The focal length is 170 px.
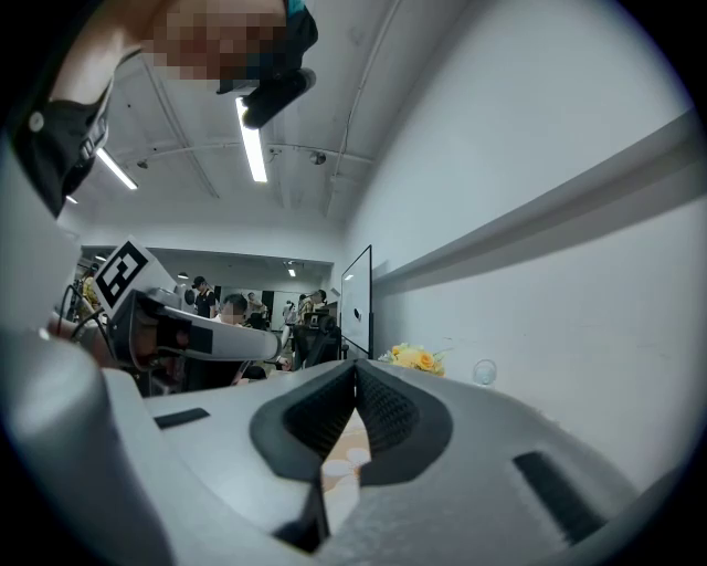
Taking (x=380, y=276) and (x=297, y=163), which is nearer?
(x=380, y=276)

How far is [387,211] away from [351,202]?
1774 millimetres

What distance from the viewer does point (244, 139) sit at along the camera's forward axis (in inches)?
50.22

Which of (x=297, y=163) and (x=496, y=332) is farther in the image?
(x=297, y=163)

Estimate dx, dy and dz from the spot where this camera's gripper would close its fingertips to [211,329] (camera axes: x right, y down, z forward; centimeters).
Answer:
(-9.6, -1.7, -1.3)

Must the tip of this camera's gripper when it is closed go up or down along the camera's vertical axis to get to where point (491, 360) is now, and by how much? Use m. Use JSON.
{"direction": "down", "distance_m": 0.235}

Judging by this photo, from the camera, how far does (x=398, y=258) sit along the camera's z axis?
1.264 metres

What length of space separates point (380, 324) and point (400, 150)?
1.765 meters

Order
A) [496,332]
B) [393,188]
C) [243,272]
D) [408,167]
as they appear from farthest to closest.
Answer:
1. [243,272]
2. [393,188]
3. [408,167]
4. [496,332]

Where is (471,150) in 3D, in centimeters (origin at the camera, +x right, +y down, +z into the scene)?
(53.5, -59.5, 56.1)

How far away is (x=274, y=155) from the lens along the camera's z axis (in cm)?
189.2

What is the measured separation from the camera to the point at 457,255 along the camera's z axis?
862 millimetres

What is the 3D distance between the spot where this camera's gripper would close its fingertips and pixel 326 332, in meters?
1.351

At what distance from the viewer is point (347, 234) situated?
125.52 inches

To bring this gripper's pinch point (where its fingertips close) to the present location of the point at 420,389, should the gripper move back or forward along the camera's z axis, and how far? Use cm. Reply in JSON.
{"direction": "back", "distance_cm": 4.1}

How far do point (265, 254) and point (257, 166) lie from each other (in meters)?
1.879

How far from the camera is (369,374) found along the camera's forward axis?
0.295ft

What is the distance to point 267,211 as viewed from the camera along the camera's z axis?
128.67 inches

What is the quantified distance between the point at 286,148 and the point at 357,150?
0.940 meters

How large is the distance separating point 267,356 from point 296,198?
3599mm

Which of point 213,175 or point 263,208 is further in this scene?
point 263,208

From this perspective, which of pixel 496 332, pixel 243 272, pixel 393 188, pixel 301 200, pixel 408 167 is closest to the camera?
pixel 496 332

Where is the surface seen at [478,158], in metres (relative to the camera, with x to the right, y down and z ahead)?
(0.540, -0.529, 0.531)

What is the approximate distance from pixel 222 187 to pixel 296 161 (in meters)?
1.914

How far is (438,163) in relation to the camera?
2.614 feet

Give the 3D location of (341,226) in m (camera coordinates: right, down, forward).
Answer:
(-0.312, -1.213, 3.680)

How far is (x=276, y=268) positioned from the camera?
4.331m
